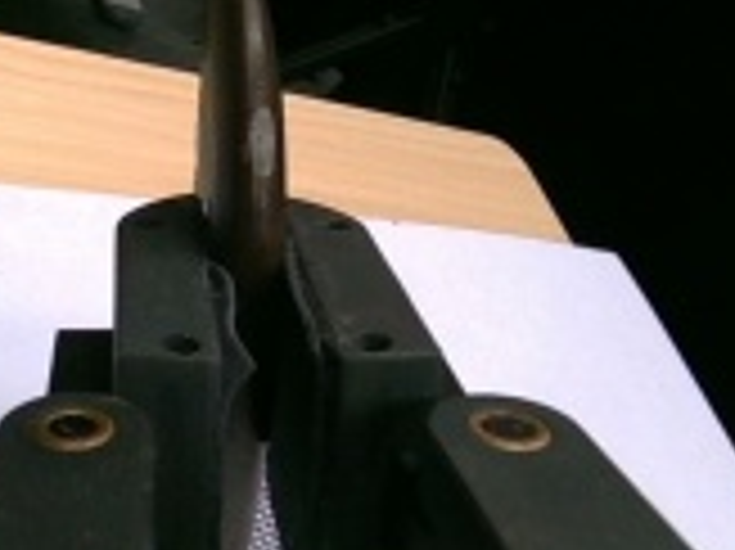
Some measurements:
The point at [196, 299] is less than 5 centimetres from camera, true? No
Of the point at [78, 435] and the point at [597, 259], which has the smaller depth? The point at [78, 435]
does the point at [33, 214] sit further than 50 centimetres away from the lens No
How much further from the camera does the point at [417, 236] appear to be than the point at [552, 538] in cm? 40.7 centimetres
What depth does the camera see the point at [412, 214] at in cm? 52.3 centimetres
Determine the distance from the point at [78, 435] to the point at [552, 538]. Report lengths in cm. 3.5 centimetres
Q: distance between the point at [33, 214] and the point at [196, 299] in cm? 25.4 centimetres
